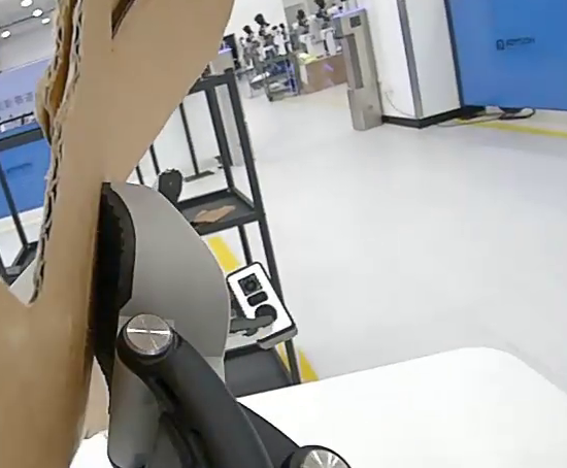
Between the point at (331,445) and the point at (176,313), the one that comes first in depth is the point at (176,313).
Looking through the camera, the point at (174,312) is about 9.6 cm away.
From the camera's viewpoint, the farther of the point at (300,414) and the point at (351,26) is the point at (351,26).
